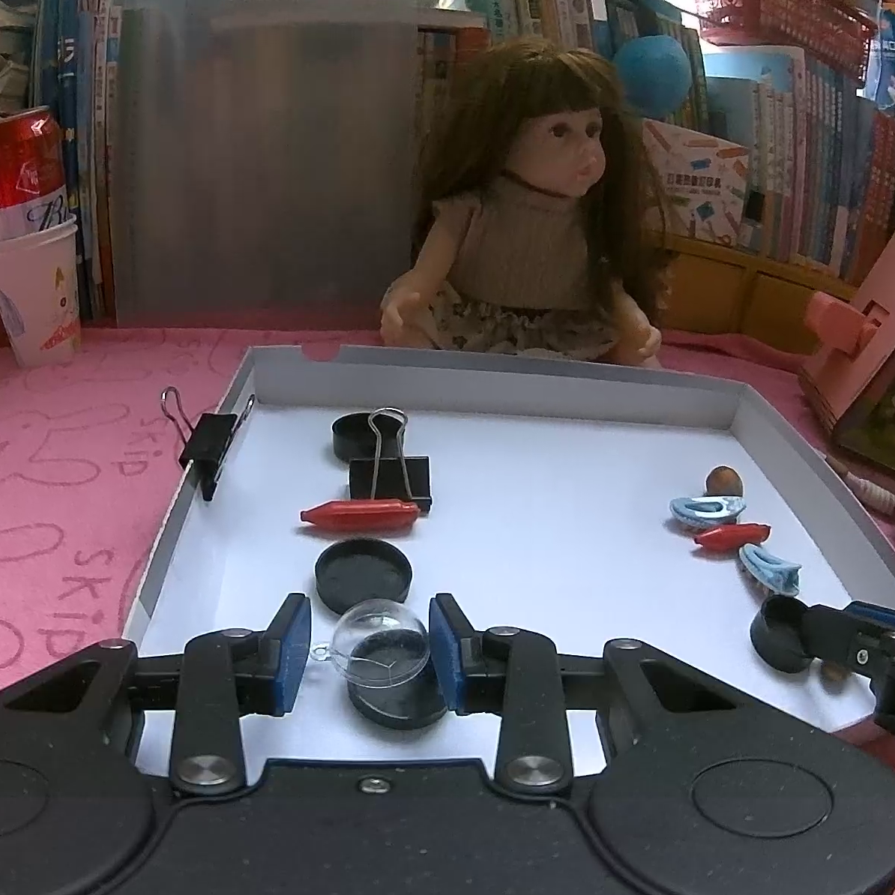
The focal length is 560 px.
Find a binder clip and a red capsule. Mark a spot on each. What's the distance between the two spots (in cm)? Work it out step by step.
Binder clip: at (392, 476), depth ≈ 23.2 cm
Red capsule: at (362, 516), depth ≈ 21.5 cm
Gap in the image plane ≈ 2.0 cm
Depth gap = 23.2 - 21.5 = 1.7 cm
Straight-line distance = √(gap in the image plane² + depth gap²) = √(2.0² + 1.7²) = 2.6 cm
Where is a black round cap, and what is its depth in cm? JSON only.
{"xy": [398, 701], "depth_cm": 14.7}
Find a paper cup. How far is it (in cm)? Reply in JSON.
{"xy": [27, 240], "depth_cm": 29.1}
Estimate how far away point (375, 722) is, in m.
0.15
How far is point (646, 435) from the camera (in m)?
0.29
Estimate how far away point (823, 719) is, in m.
0.14
